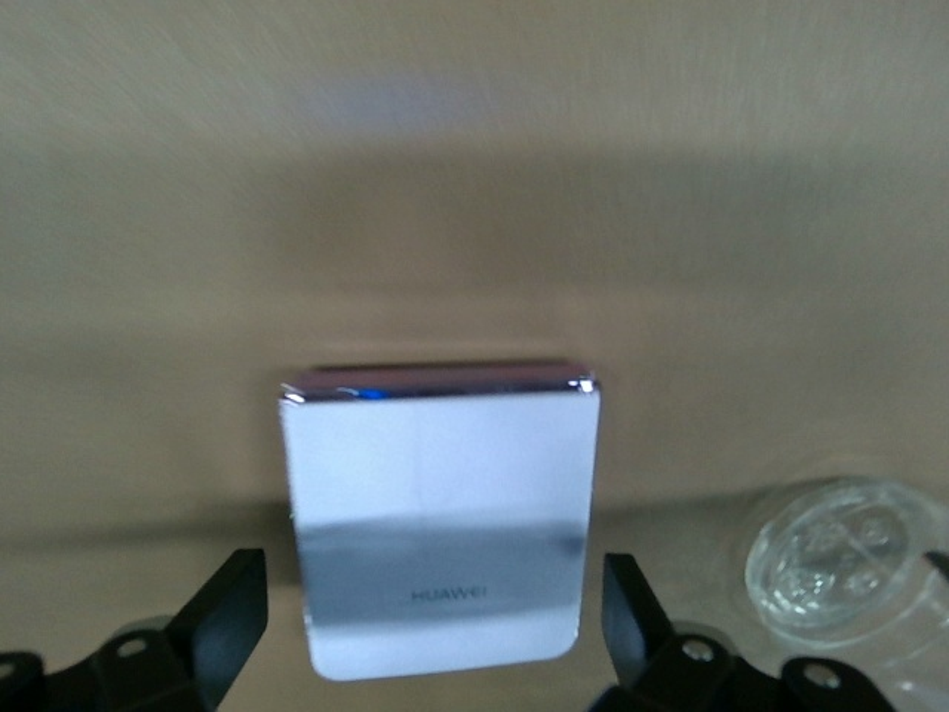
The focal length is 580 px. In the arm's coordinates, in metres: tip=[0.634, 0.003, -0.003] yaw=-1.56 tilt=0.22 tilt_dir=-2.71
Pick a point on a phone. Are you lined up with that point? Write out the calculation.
Phone: pixel (439, 512)
Spot straight below the gripper: (440, 567)
Error right in the picture ≈ 0.000 m
Error up in the picture ≈ 0.024 m
Picture right, in the arm's axes = (cos(yaw), sin(yaw)) = (cos(-1.56), sin(-1.56)) = (0.011, -1.000)
Picture up, in the arm's axes = (-sin(yaw), cos(yaw)) = (1.000, 0.011)
Move = error right × picture right + error up × picture up = 0.000 × (0.011, -1.000) + 0.024 × (1.000, 0.011) = (0.024, 0.000) m
Goal = tip + move = (0.634, 0.003) + (0.024, 0.000) = (0.658, 0.003) m
Length of the move = √(0.024² + 0.000²) = 0.024 m
Lined up (within 0.02 m)? 0.024 ≥ 0.02, so no
